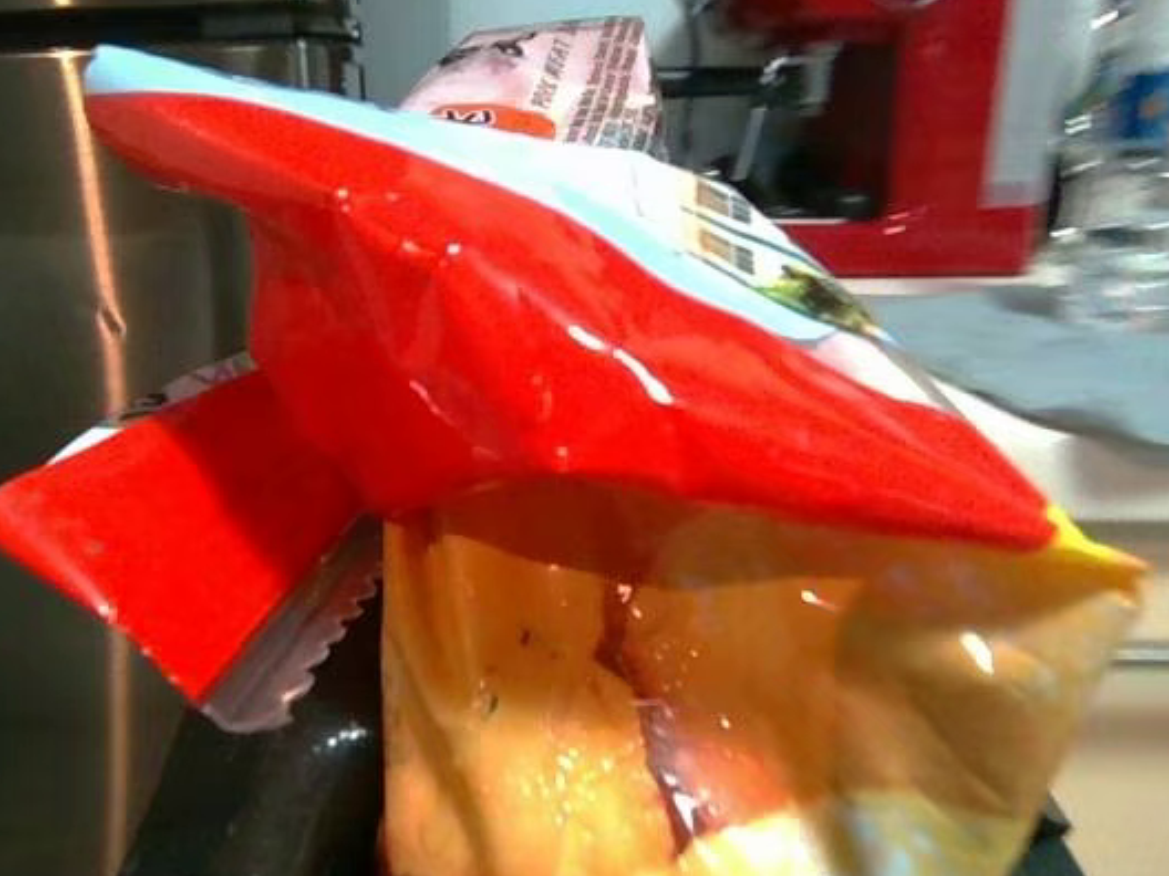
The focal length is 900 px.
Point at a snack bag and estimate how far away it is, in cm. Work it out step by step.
Pixel: (733, 622)
Endpoints: (143, 420), (1099, 670)
Span in the image = √((1099 − 143)² + (670 − 420)²) = 988 px
Actual span ≈ 6.8 cm
Depth = focal length × actual span / span in the image = 900 × 6.8 / 988 = 6.2 cm
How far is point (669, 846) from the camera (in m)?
0.06
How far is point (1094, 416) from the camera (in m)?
0.33
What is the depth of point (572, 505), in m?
0.06
